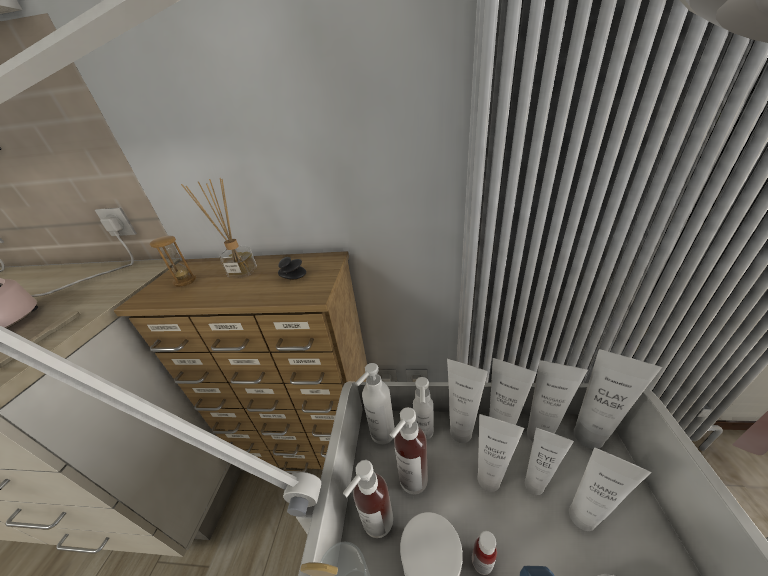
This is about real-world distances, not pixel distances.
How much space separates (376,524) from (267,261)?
0.693 meters

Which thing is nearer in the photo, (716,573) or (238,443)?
(716,573)

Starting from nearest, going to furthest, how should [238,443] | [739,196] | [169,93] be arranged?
[739,196] < [169,93] < [238,443]

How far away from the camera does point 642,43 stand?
0.463 meters

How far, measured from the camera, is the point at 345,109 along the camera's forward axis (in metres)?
0.666

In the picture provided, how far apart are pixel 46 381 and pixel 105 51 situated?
714 millimetres

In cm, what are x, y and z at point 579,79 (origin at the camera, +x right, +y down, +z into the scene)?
(34.9, -37.2, 52.3)

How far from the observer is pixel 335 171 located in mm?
744

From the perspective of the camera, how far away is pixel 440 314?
0.971 metres

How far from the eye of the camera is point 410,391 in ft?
1.886

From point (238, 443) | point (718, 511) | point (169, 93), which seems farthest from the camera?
point (238, 443)

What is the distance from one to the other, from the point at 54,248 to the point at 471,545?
140.6 centimetres

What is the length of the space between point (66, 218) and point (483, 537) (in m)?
1.314

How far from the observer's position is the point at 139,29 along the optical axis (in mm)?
617

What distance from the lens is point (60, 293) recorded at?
811mm

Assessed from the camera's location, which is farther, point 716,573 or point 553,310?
point 553,310

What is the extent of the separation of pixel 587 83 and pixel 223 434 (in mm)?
1353

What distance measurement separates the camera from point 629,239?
0.651 m

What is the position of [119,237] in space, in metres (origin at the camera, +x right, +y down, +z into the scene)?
(-0.797, -0.152, 0.884)

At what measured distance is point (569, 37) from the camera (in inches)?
19.38

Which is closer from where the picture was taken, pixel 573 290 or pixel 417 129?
pixel 417 129

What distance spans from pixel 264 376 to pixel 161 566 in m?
0.805

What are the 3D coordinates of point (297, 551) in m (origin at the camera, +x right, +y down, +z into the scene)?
(-0.287, 0.874, 0.973)
